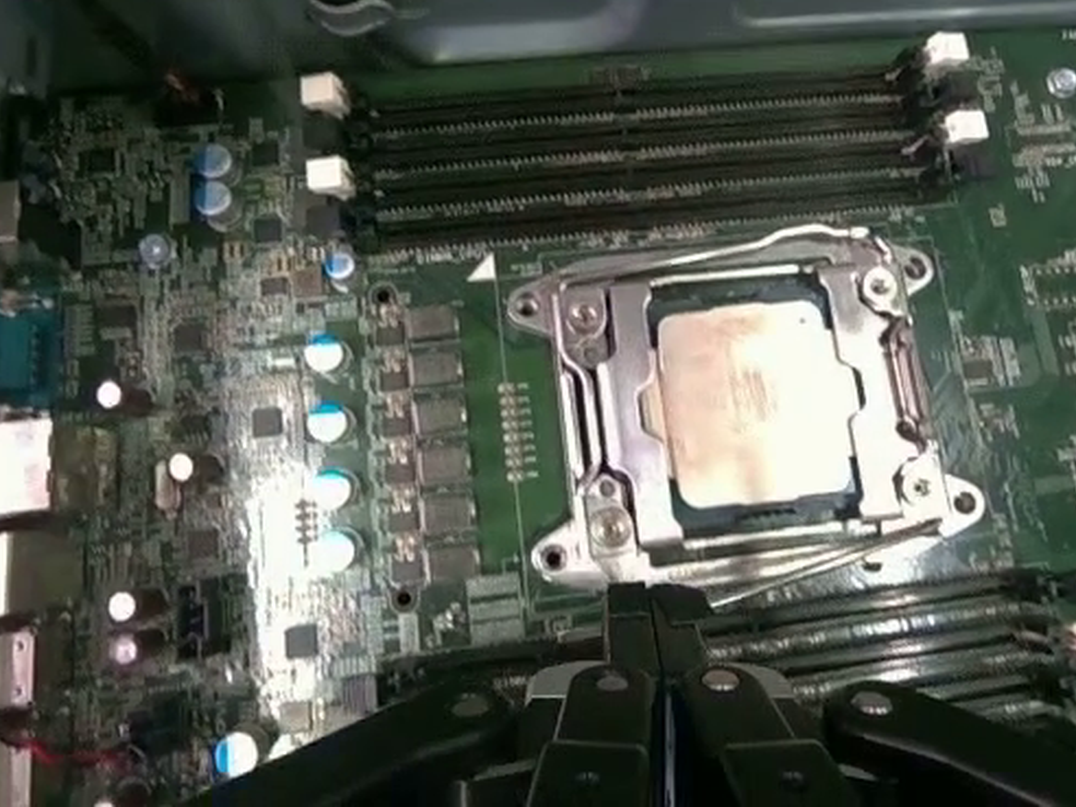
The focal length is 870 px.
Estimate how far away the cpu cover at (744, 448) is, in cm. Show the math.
Physical size ≈ 7.7 cm
Edges: (713, 247), (767, 588)
Apparent size = √((767 - 713)² + (588 - 247)²) = 345 px
Depth = focal length × physical size / apparent size = 870 × 7.7 / 345 = 19.4 cm
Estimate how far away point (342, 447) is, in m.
0.189
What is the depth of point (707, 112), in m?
0.215
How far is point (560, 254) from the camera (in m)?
0.204
